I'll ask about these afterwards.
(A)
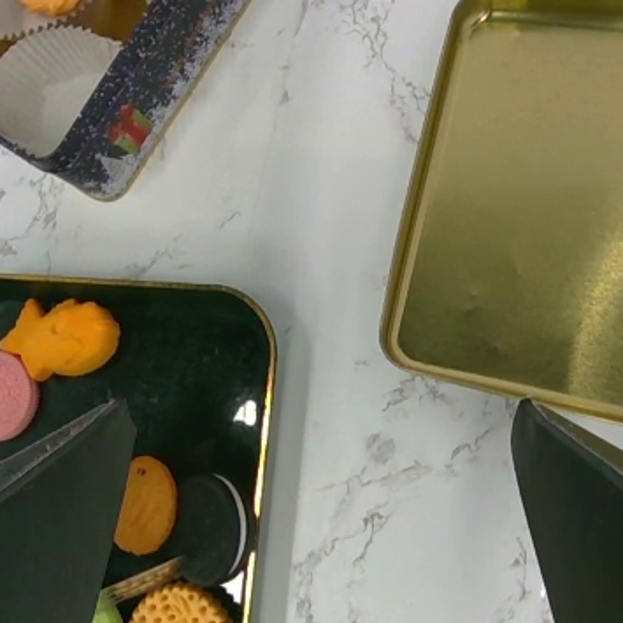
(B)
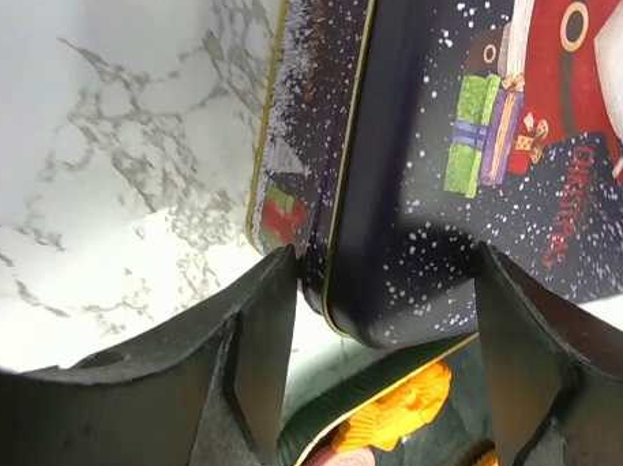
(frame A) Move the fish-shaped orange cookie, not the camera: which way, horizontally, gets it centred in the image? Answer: right
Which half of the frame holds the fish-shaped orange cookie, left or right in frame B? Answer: right
